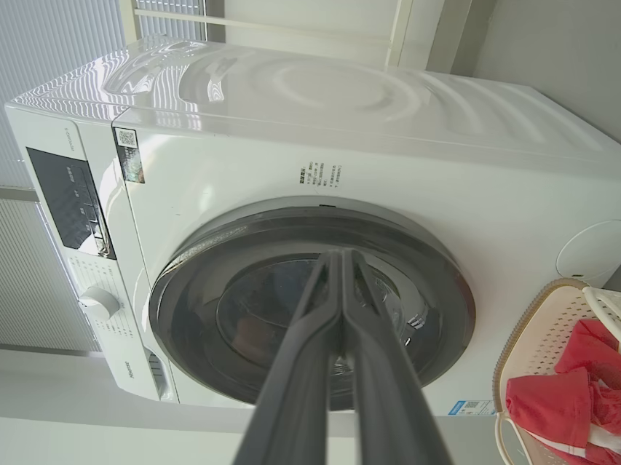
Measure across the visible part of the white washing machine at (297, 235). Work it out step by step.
Physical span ~ 74.5 cm
Edge pixels: (42, 203), (609, 275)
Span in pixels = sqrt((609 - 42)**2 + (275 - 203)**2) = 572 px
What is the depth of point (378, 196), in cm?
41.8
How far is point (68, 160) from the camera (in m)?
0.42
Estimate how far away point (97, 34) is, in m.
1.09
